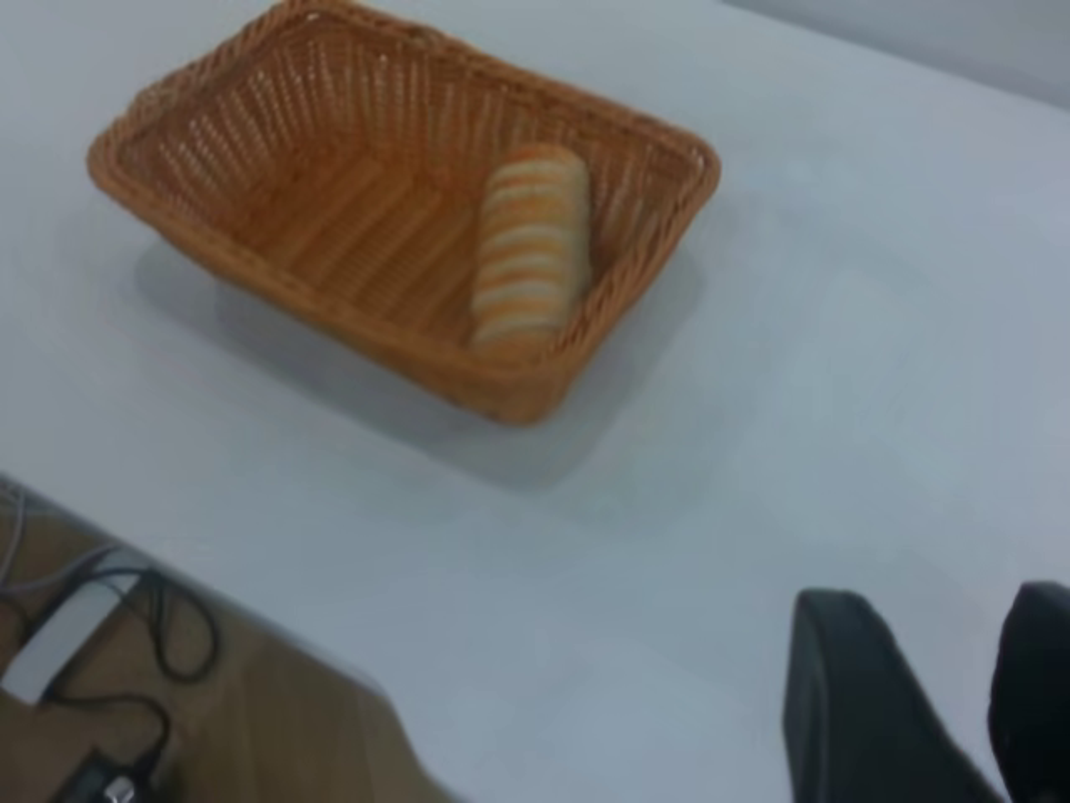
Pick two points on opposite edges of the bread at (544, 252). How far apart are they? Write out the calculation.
Real span ≈ 5.9 cm
Endpoints: (478, 246), (587, 256)
Span in the image = √((587 - 478)² + (256 - 246)²) = 109 px
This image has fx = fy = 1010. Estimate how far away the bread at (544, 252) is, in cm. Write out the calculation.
Distance from the camera = focal length · real span / span in the image = 1010 · 5.9 / 109 = 54.7 cm
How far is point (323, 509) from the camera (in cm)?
51.0
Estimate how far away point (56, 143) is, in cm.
66.5
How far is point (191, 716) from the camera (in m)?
1.31
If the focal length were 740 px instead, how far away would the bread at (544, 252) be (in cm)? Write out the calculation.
Distance from the camera = focal length · real span / span in the image = 740 · 5.9 / 109 = 40.1 cm
